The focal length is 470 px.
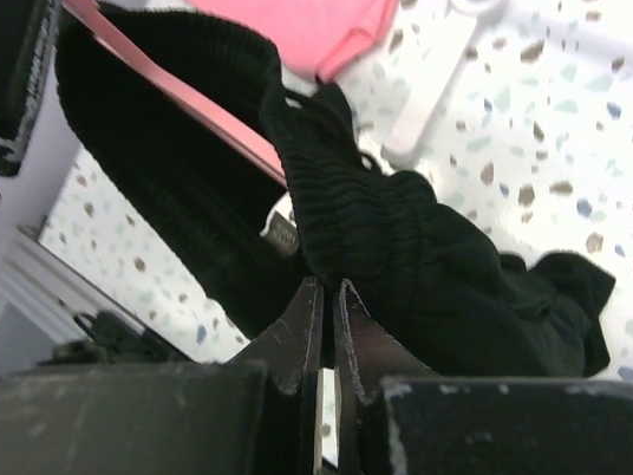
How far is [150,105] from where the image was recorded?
0.623 ft

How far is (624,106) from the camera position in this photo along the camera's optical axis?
400mm

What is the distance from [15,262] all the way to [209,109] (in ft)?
2.08

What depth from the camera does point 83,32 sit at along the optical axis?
0.590 feet

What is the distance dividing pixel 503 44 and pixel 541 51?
3.6cm

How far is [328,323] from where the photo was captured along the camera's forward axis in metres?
0.14

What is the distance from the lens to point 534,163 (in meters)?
0.42

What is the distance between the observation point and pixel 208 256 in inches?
6.90

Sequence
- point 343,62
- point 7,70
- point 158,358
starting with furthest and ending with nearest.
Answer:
point 158,358 > point 343,62 > point 7,70

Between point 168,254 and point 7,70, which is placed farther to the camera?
point 168,254

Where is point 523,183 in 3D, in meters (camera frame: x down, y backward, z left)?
(-0.050, -0.426, -0.194)

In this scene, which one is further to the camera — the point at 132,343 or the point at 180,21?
the point at 132,343

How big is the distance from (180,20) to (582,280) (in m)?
0.36

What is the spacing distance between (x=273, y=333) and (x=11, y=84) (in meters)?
0.10

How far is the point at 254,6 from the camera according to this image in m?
0.54

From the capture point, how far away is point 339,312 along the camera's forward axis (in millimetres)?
113

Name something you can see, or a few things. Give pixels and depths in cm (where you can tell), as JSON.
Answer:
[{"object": "ribbed waistband", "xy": [347, 208], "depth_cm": 15.8}, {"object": "shorts", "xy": [454, 284]}, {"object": "pink bar", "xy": [191, 102], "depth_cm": 17.3}]

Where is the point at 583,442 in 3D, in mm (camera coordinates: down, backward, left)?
(14, -30, -18)
